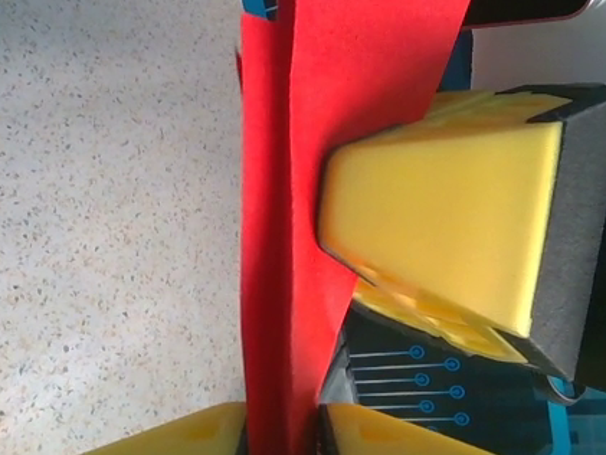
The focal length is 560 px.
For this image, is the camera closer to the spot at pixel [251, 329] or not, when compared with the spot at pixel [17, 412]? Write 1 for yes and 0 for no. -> 1
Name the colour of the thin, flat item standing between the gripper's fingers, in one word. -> Red
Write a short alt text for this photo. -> Red sheet beside a yellow-and-black object on a speckled surface
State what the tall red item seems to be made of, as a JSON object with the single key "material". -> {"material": "paper or card"}
